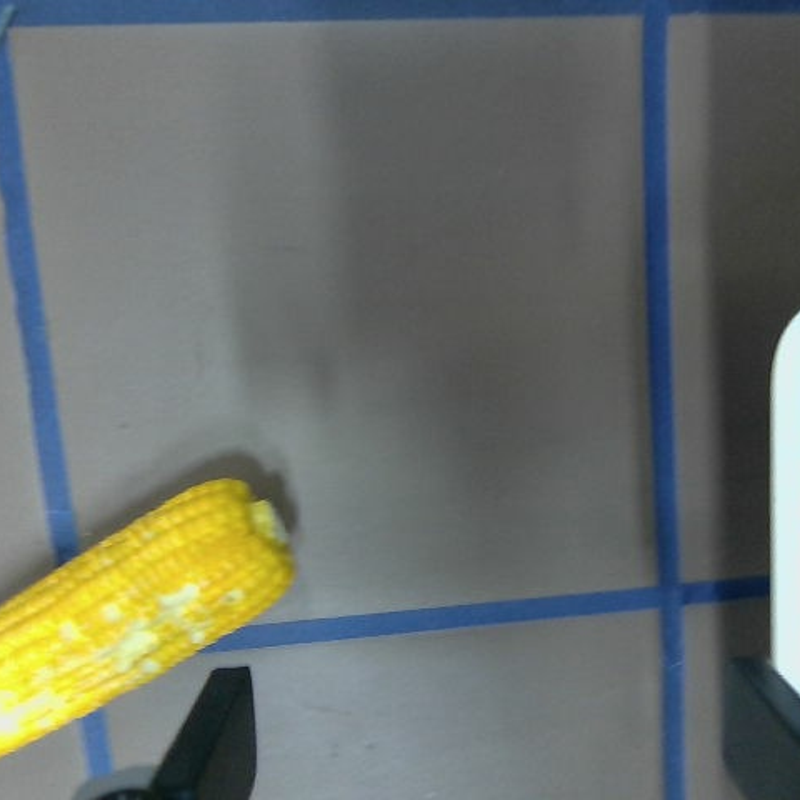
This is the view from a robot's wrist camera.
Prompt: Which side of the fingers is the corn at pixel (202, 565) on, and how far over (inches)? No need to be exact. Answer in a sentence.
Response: Measured sideways from the fingers, the position of the corn at pixel (202, 565) is 3 in to the left.

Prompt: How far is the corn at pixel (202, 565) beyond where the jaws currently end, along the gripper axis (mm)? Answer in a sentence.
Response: Along the tool axis, the corn at pixel (202, 565) sits beyond the tool tip by 100 mm.

